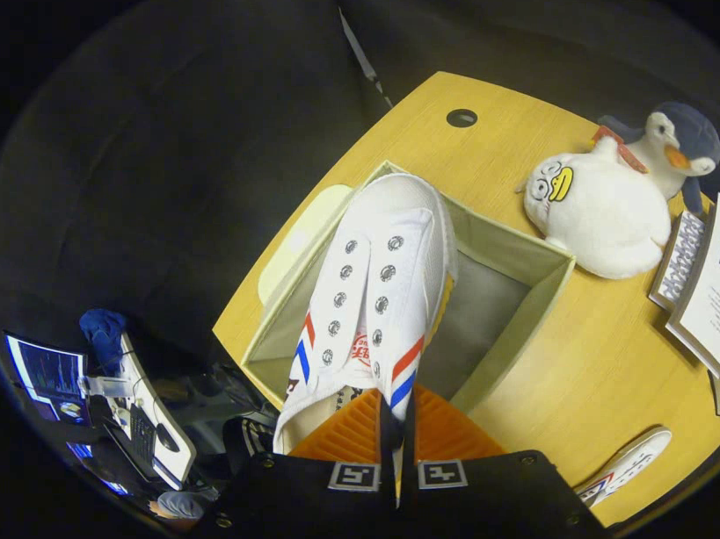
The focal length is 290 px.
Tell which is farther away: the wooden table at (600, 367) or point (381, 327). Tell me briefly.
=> I'd go with the wooden table at (600, 367).
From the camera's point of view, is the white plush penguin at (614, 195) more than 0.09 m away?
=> Yes.
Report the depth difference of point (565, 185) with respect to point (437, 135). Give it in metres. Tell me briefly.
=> Something like -0.200 m.
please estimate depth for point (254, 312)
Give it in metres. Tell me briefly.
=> 0.482 m or so.
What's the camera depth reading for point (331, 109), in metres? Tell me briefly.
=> 0.781 m or so.
